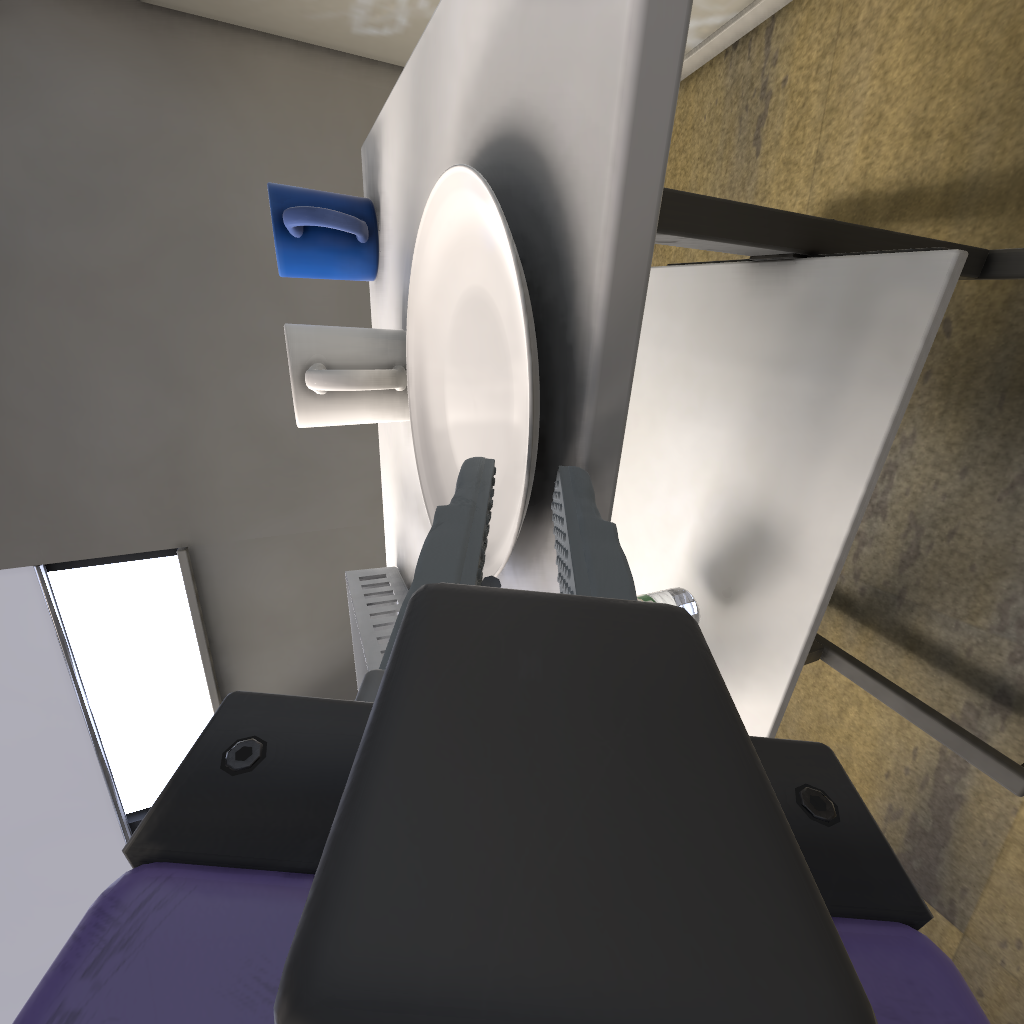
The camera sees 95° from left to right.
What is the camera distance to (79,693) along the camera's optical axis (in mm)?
1125

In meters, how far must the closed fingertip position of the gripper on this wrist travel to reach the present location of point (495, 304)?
0.093

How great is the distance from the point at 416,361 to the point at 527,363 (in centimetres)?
17.9

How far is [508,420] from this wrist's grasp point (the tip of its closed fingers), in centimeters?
5.4

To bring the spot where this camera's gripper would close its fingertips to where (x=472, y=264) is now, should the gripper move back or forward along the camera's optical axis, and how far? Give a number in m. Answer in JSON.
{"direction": "forward", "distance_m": 0.056}

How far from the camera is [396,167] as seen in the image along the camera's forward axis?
1.216 feet

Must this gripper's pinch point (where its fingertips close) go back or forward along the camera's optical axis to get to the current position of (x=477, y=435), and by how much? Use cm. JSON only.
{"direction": "forward", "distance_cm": 8.4}

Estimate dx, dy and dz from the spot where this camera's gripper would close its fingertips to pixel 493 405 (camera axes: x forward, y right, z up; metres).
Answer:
(0.058, -0.013, 0.041)

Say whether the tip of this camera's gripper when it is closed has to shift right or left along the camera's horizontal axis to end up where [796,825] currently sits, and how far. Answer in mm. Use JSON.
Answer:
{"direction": "right", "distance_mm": 28}

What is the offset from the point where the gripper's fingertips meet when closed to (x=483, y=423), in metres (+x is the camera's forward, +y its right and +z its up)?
(0.073, -0.019, 0.035)

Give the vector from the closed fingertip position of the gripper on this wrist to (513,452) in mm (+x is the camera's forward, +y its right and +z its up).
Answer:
(40, -4, 16)

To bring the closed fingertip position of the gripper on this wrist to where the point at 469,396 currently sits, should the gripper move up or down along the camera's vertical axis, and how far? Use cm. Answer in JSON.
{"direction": "up", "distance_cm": 5.3}

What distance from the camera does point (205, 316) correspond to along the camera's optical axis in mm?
1015

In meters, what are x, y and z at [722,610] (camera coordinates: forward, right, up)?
(0.589, 0.265, -0.124)

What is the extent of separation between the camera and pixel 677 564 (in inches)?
25.74

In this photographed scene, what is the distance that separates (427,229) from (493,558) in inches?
7.08

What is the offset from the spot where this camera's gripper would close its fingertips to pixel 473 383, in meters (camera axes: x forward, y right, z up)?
(0.080, -0.025, 0.058)

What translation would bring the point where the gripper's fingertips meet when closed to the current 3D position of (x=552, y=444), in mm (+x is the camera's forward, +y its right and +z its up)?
(21, 12, 17)

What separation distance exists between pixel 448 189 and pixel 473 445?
0.393 ft

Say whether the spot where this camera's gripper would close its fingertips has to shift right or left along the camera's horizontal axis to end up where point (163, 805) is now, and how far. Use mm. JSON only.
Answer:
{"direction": "left", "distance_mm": 41}
